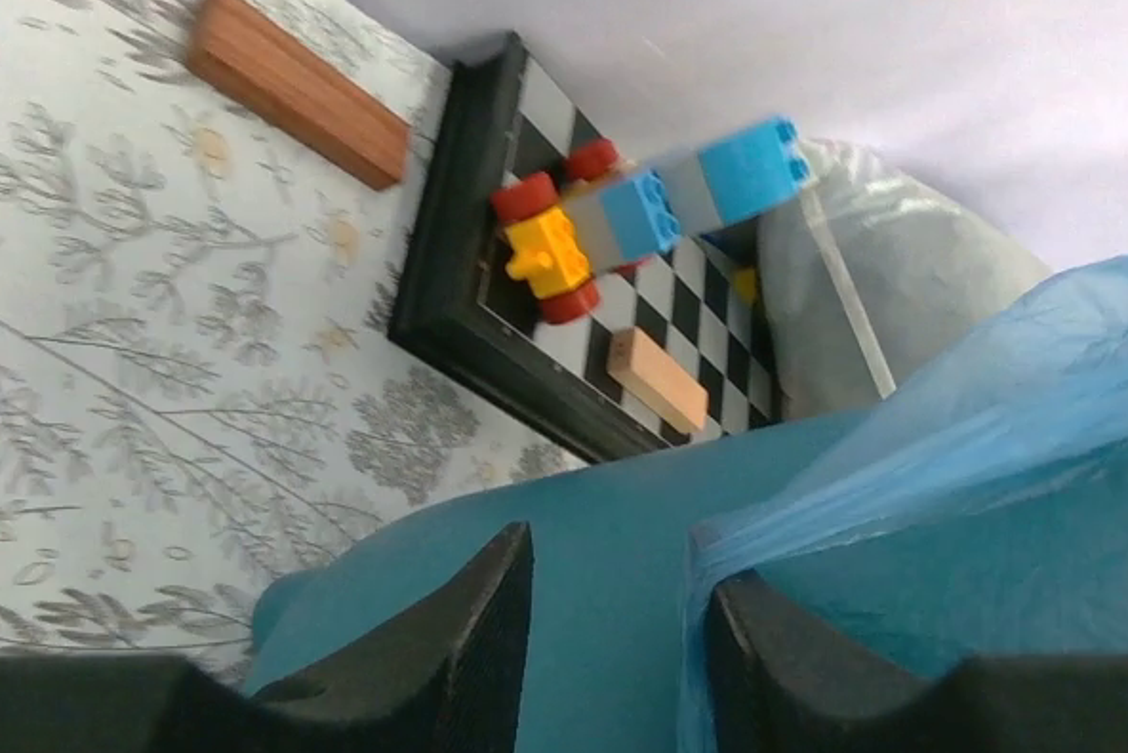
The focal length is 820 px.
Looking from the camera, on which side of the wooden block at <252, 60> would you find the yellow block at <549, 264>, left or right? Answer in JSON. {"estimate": "right"}
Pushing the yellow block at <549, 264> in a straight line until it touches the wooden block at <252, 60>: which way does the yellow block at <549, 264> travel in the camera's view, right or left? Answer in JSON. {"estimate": "left"}
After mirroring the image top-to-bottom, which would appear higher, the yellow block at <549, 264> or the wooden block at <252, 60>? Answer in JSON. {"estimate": "the yellow block"}
